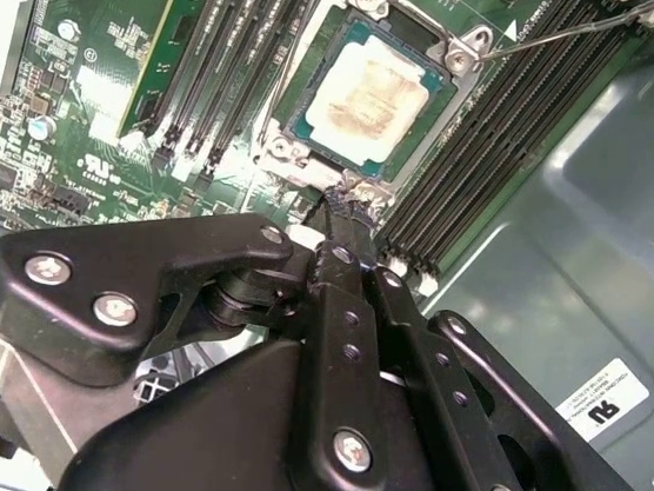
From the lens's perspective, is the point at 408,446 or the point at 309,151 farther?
the point at 309,151

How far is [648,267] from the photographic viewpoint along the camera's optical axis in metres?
0.16

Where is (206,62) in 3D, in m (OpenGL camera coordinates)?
(-0.050, 0.076, -0.192)

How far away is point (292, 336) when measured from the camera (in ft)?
0.32

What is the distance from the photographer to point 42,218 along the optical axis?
0.739 ft

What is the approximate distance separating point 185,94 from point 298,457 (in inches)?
6.87

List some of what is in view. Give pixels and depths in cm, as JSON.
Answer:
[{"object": "cpu", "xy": [372, 88], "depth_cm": 19.8}, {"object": "thin metal locking lever", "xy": [566, 31], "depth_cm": 19.5}]

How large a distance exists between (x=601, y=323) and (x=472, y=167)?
0.09m

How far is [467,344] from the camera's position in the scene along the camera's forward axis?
0.11 m

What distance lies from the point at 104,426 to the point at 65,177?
7.46 inches

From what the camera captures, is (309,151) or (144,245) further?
(309,151)

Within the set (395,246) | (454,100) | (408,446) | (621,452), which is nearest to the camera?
(408,446)

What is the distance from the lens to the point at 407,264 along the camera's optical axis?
0.786ft

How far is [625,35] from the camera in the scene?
0.20 meters

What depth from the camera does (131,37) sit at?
0.19 meters

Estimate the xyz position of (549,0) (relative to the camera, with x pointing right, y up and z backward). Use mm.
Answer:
(90, 99, -193)

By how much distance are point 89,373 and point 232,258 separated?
43 mm

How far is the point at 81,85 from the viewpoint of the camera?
7.67 inches
